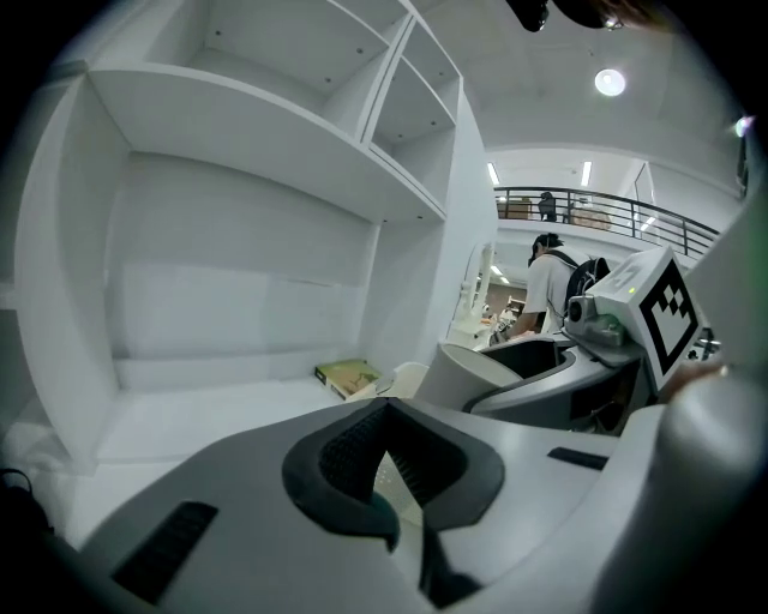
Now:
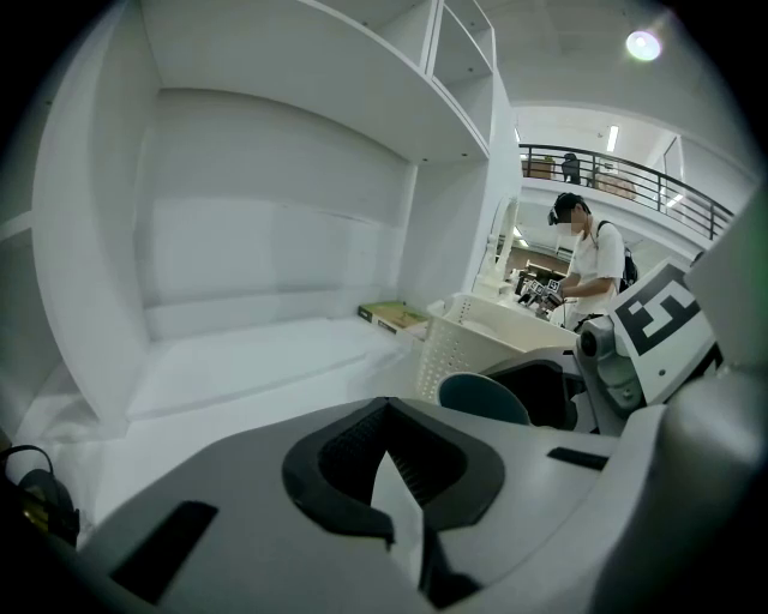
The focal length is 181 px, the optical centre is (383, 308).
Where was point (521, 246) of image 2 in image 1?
[503, 283]
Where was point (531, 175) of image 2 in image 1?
[508, 217]
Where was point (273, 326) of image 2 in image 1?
[229, 386]
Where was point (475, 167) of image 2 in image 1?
[433, 227]
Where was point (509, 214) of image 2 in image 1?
[484, 259]
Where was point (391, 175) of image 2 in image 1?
[353, 237]
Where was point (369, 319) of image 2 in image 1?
[323, 382]
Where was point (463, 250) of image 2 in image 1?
[419, 313]
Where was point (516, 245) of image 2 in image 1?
[498, 282]
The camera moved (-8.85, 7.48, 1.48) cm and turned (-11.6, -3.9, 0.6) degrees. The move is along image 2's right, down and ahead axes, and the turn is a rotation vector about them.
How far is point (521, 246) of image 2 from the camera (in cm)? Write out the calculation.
Match in image 1: (503, 283)
Lens distortion: too large to triangulate
Estimated depth ≈ 415.3 cm
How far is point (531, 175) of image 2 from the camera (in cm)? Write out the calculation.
Match in image 1: (508, 217)
Lens distortion: too large to triangulate
Estimated depth ≈ 254.2 cm
